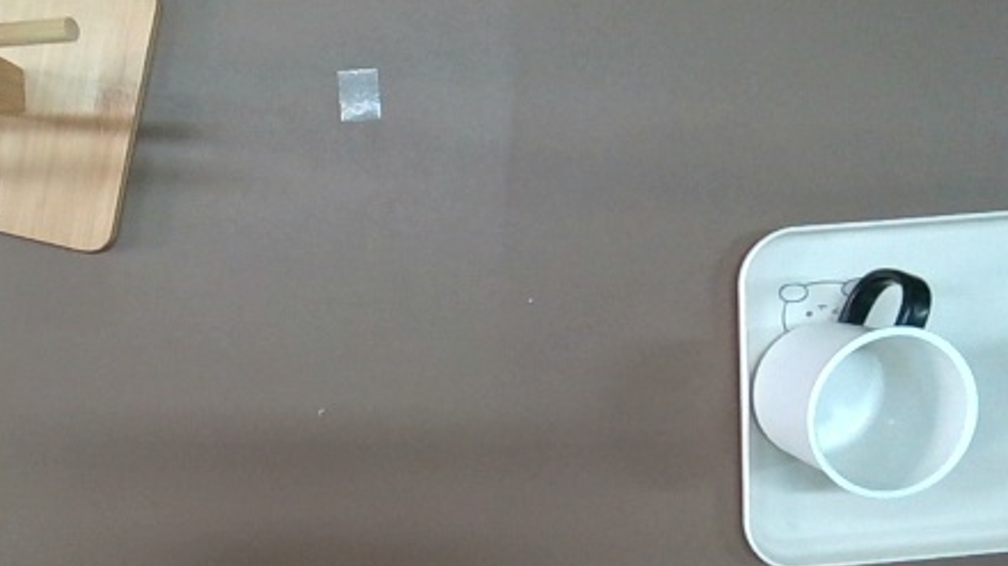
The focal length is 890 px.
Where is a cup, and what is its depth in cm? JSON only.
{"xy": [873, 406], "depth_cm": 56.6}
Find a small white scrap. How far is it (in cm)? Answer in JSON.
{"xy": [360, 106], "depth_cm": 53.2}
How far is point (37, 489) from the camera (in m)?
0.554
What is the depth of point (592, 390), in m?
0.558
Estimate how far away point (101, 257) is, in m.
0.538
